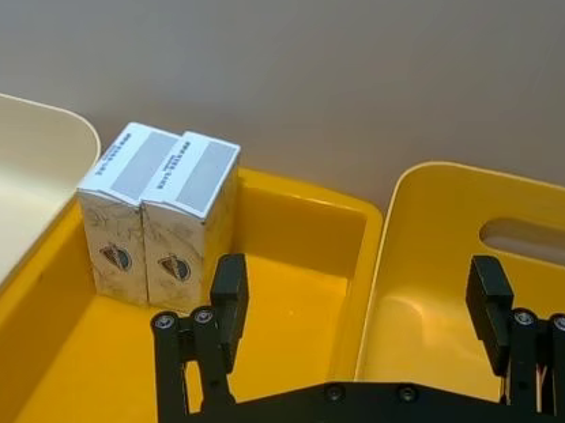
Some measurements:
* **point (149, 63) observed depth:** 13 in.
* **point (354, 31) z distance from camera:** 11 in.
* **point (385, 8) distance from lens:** 10 in.
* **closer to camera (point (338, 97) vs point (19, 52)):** Point (338, 97).
